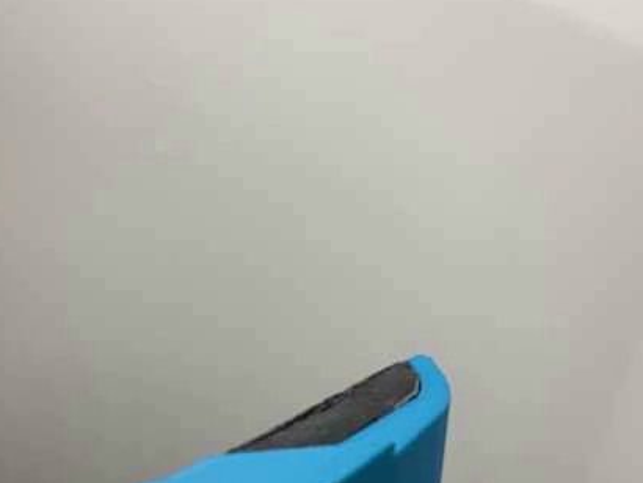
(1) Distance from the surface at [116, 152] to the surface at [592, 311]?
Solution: 53.9cm.
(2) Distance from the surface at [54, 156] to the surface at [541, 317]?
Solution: 55.6cm.
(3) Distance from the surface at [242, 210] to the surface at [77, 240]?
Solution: 23.6cm.
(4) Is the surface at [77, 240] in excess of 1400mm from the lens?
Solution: No.
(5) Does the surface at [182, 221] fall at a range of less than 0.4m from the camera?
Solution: No.
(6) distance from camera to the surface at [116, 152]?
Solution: 76.2cm.
